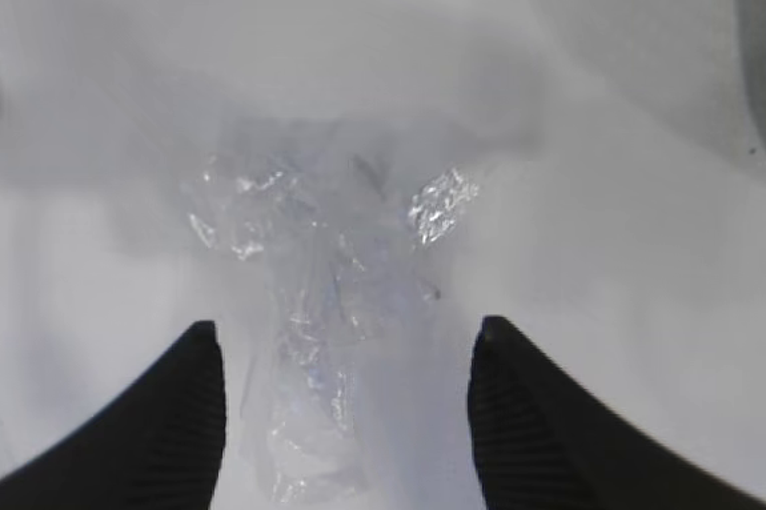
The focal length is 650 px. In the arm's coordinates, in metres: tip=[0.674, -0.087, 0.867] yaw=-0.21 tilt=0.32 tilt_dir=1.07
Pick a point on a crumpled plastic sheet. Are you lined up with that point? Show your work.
Crumpled plastic sheet: pixel (316, 306)
Where the gripper would land: (318, 257)
Offset right in the picture ≈ -0.001 m
Offset up in the picture ≈ -0.015 m
Picture right, in the arm's axes = (cos(yaw), sin(yaw)) = (cos(-0.21), sin(-0.21)) = (0.978, -0.208)
Picture up, in the arm's axes = (-sin(yaw), cos(yaw)) = (0.208, 0.978)
Move = offset right × picture right + offset up × picture up = -0.001 × (0.978, -0.208) + (-0.015) × (0.208, 0.978) = (-0.004, -0.014) m
Goal = tip + move = (0.674, -0.087) + (-0.004, -0.014) = (0.670, -0.101) m
Length of the move = √((-0.004)² + (-0.014)²) = 0.015 m
Lined up (within 0.02 m)? 0.015 < 0.02, so yes
